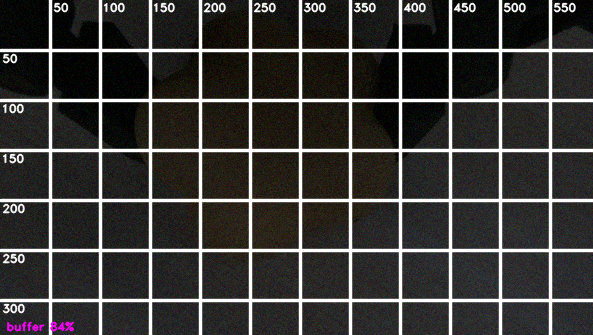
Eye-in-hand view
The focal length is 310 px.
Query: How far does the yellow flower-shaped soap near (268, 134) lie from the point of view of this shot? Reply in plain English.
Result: The yellow flower-shaped soap near (268, 134) sits about 65 mm away.
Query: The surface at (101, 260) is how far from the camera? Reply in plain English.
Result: It's 93 mm away.
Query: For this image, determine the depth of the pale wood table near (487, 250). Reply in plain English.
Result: 98 mm or so.
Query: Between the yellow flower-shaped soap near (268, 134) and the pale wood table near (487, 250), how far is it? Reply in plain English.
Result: Estimated: 82 mm.
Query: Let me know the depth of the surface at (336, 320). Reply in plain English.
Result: Somewhere near 90 mm.
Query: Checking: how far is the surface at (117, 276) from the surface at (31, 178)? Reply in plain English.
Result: Roughly 46 mm in a straight line.
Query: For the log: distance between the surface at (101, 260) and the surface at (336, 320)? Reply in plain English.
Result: Best guess: 74 mm.
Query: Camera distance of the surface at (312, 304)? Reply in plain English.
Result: Roughly 91 mm from the viewpoint.
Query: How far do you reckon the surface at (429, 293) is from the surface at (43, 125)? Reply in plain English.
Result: That's roughly 141 mm.
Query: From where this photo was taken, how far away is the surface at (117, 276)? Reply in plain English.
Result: It's 92 mm away.
